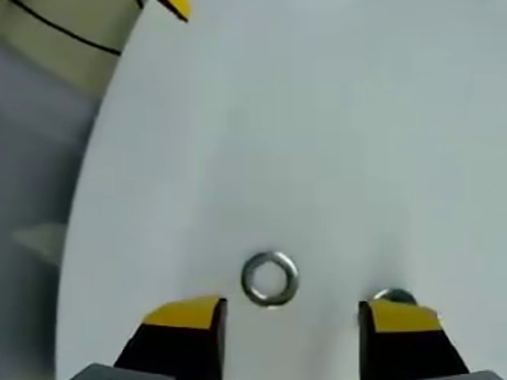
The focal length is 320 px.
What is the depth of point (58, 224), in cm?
20.5
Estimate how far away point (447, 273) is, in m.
0.182
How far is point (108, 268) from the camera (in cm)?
18.8
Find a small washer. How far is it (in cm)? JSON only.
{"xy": [265, 258], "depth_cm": 18.9}
